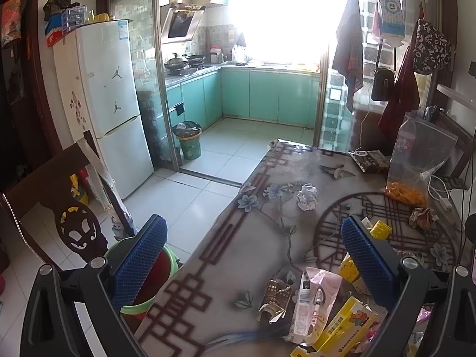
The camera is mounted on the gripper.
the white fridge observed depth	1057 millimetres
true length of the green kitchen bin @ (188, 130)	400 millimetres
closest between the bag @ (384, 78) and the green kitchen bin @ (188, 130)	The bag
